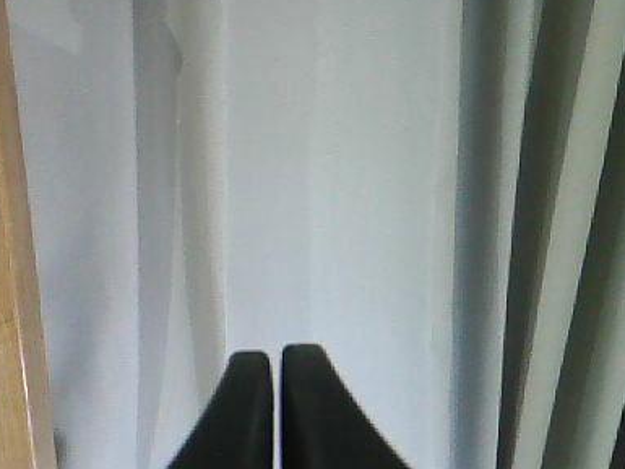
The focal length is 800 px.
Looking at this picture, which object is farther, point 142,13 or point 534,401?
point 534,401

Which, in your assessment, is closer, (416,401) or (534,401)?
(416,401)

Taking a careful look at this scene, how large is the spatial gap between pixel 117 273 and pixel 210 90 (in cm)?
23.2

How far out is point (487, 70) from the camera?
81.8 cm

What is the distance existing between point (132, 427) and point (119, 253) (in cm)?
18.4

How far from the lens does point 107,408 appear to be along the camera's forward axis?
2.706ft

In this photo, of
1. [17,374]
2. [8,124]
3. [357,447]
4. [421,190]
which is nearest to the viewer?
[357,447]

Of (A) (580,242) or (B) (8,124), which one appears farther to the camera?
(A) (580,242)

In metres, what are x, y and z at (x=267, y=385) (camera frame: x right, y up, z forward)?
(-0.006, -0.020, 0.106)

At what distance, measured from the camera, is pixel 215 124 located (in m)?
0.684

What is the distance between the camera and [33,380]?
70.8 centimetres

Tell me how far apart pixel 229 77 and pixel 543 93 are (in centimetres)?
36.3

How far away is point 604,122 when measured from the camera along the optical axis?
2.768 ft

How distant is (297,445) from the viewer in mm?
100

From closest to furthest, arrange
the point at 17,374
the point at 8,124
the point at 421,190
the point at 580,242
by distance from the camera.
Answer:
1. the point at 8,124
2. the point at 17,374
3. the point at 421,190
4. the point at 580,242

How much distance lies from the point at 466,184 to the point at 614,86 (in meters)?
0.174

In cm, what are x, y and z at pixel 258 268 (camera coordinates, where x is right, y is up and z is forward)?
(-5.0, -3.2, 75.4)

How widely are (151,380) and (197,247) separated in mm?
173

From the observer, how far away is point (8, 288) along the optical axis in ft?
2.159

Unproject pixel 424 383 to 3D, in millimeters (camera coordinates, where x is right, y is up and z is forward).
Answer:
(112, -149, 822)

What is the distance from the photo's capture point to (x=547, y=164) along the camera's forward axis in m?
0.873

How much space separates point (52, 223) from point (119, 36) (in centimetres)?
19.3

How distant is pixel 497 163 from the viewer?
843mm
